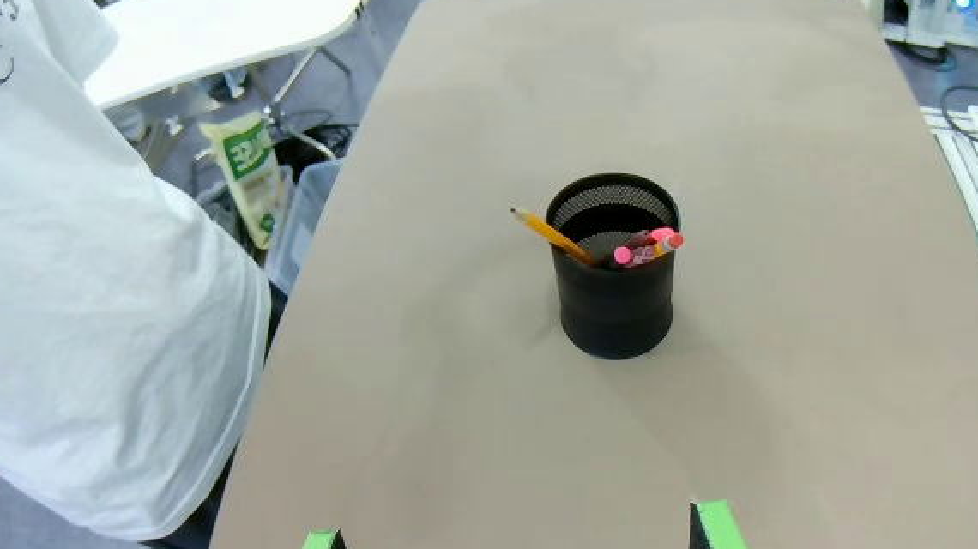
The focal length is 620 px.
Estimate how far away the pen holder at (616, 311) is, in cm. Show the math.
True span ≈ 12.5 cm
Edges: (612, 174), (612, 357)
Span in the image = 357 - 174 = 183 px
Depth = focal length * true span / span in the image = 620 * 12.5 / 183 = 42.3 cm
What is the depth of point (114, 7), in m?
1.195
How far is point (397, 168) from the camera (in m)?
0.576
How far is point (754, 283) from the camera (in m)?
0.445
